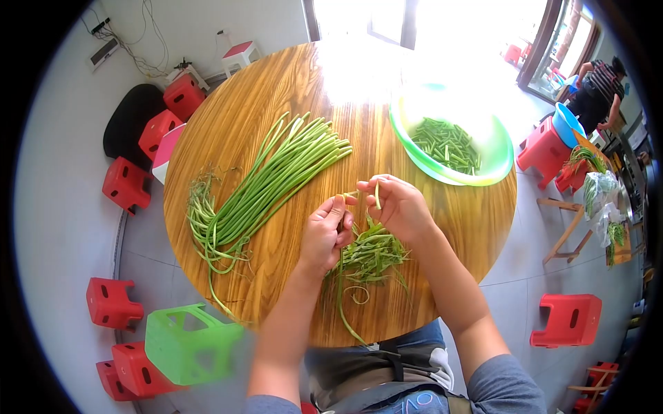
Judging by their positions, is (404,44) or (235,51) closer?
(235,51)

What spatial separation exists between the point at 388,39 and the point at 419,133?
234.5 centimetres

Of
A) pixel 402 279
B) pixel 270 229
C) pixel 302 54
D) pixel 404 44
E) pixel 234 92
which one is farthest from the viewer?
pixel 404 44

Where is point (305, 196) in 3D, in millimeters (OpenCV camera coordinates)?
(-64, -34, 429)

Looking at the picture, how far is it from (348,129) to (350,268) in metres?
0.324

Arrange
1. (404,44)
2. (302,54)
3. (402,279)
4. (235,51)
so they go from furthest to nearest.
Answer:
(404,44), (235,51), (302,54), (402,279)

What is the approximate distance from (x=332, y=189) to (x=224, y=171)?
0.284m

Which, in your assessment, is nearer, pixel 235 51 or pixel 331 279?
pixel 331 279

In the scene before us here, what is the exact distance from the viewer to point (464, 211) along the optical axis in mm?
393

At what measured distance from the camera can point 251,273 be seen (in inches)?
15.00

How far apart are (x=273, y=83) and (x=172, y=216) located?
1.712ft

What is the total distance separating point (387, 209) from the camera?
0.336 m

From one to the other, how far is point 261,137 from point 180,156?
0.291 metres

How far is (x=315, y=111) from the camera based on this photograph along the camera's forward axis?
520mm

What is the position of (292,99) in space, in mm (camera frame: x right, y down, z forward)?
(-130, -334, 547)

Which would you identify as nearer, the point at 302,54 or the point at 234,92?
the point at 234,92

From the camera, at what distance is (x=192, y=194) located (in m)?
0.454

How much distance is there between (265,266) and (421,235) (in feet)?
0.944

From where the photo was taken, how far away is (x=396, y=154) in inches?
17.79

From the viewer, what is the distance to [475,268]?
1.146 ft

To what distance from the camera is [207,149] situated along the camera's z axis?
509 millimetres

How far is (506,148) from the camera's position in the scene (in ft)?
1.144

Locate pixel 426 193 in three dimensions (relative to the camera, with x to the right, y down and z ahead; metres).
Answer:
(0.186, -0.041, 0.415)
